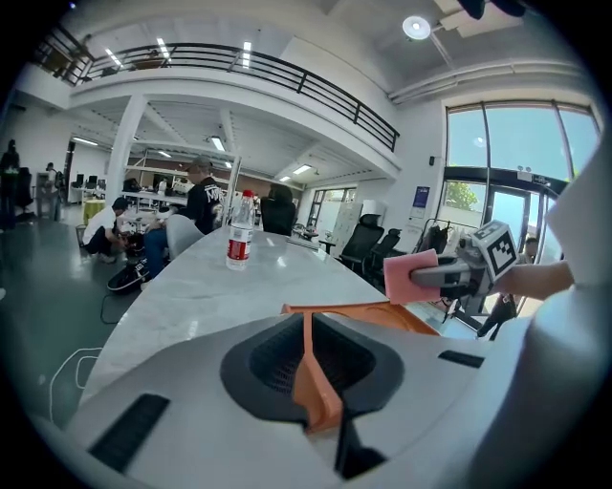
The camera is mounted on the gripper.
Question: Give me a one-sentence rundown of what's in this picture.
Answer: A fisheye view of a bright, high-ceilinged workspace with a bottle standing on a long pale table, a gripper with a square black-and-white marker holding something pink on the right, and people and chairs in the background.

Question: Which has the lower depth value, the point at pixel (410, 278) or point (342, 116)?
Answer: It looks like the point at pixel (410, 278) is nearer.

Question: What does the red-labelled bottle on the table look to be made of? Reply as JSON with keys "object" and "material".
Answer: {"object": "bottle", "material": "clear plastic"}

